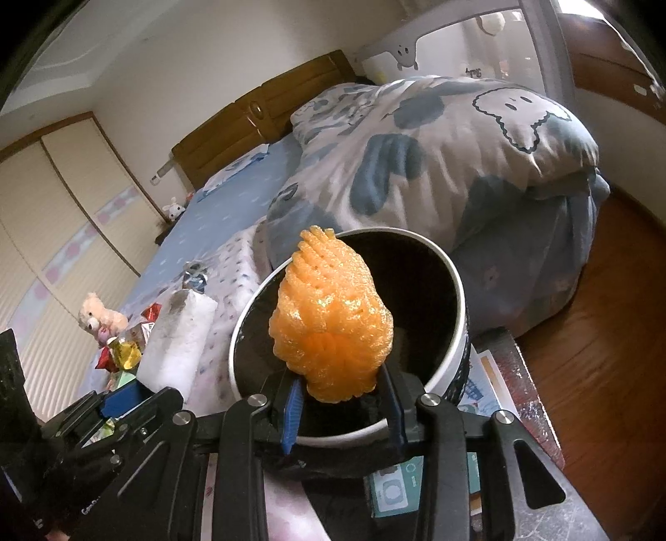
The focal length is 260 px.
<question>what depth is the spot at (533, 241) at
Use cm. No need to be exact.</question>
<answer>Roughly 35 cm</answer>
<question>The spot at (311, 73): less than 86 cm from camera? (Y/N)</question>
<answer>N</answer>
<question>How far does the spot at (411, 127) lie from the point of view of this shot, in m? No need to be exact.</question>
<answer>Roughly 0.32 m</answer>
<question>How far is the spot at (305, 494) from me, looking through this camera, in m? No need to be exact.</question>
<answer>Roughly 0.15 m</answer>
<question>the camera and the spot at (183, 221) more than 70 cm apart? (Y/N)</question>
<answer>Y</answer>
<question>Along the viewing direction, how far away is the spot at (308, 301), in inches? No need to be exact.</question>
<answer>Roughly 4 in</answer>
